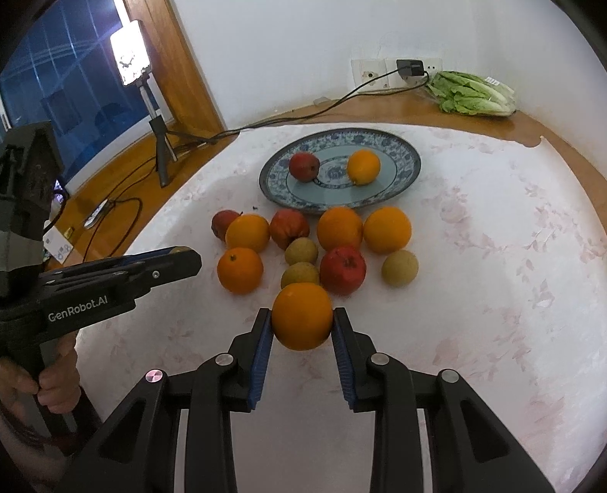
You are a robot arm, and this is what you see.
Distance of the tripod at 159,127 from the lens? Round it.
0.38 meters
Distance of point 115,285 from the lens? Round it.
0.08 meters
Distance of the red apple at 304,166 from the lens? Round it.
0.23 meters
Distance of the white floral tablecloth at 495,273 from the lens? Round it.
0.13 meters
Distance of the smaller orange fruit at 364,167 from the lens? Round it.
0.21 meters
